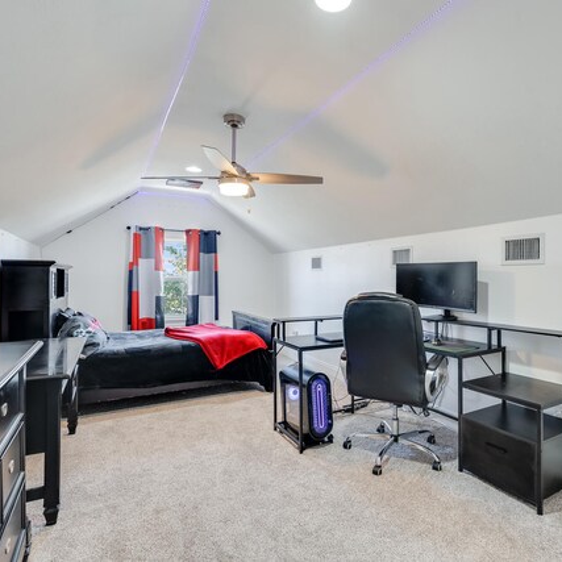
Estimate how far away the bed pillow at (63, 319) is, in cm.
389.4
